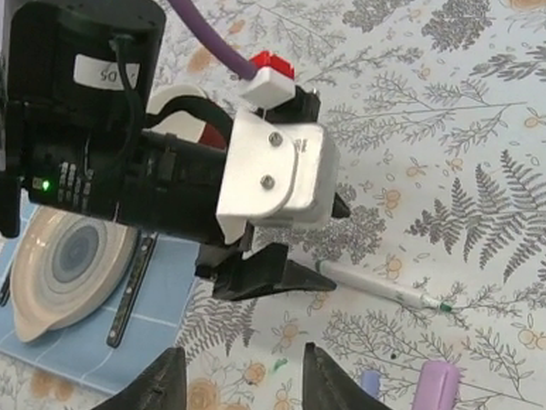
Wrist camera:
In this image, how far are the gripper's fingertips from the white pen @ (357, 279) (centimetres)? 28.0 cm
